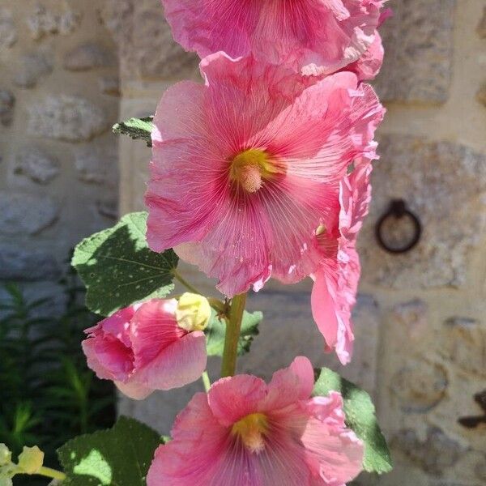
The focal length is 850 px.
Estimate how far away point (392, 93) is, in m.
0.641
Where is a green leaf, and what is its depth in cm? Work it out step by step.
Position in the image: (122, 266)
Endpoints: (79, 275), (176, 255)
Span in the image = √((176 − 79)² + (275 − 255)²) = 99 px
Physical span ≈ 5.2 cm
Distance from the camera = focal length × physical span ÷ span in the image = 850 × 5.2 ÷ 99 = 44.6 cm
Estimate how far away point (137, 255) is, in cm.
45.2
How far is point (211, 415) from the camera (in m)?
0.365
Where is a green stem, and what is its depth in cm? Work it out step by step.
Position in the image: (232, 335)
Endpoints: (226, 376), (240, 294)
Span in the image = √((240 − 226)² + (376 − 294)²) = 83 px
Physical span ≈ 4.0 cm
Distance from the camera = focal length × physical span ÷ span in the image = 850 × 4.0 ÷ 83 = 41.0 cm
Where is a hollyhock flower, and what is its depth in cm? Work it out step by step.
Position in the image: (253, 167)
Endpoints: (182, 257), (335, 74)
Span in the image = √((335 − 182)² + (257 − 74)²) = 239 px
Physical span ≈ 9.4 cm
Distance from the camera = focal length × physical span ÷ span in the image = 850 × 9.4 ÷ 239 = 33.4 cm
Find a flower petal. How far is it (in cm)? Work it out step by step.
Position in the image: (176, 364)
Endpoints: (143, 384), (205, 345)
Span in the image = √((205 − 143)² + (384 − 345)²) = 73 px
Physical span ≈ 3.1 cm
Distance from the camera = focal length × physical span ÷ span in the image = 850 × 3.1 ÷ 73 = 36.1 cm
